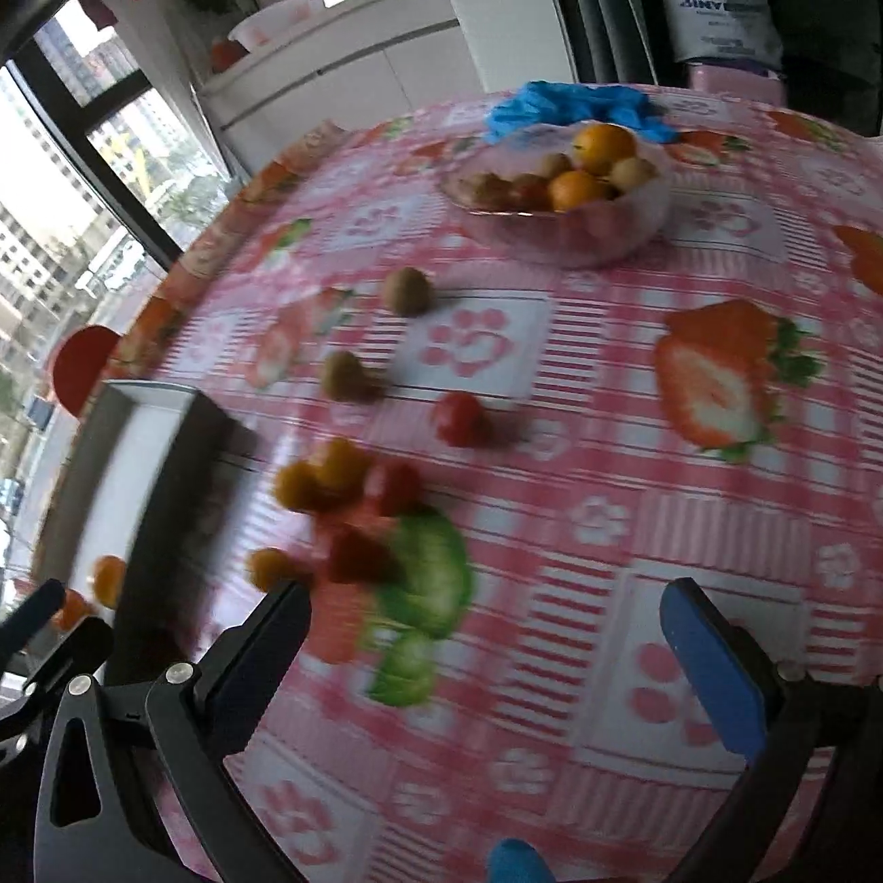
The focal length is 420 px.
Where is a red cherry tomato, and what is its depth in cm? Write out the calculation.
Pixel: (462, 424)
Opposite edges: (433, 419), (489, 419)
Span in the image = 489 - 433 = 56 px
Physical span ≈ 2.2 cm
Depth = focal length × physical span / span in the image = 420 × 2.2 / 56 = 16.5 cm
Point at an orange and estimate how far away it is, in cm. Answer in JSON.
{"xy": [602, 145], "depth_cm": 17.2}
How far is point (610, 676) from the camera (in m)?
0.120
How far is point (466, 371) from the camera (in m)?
0.190
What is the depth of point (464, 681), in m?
0.133
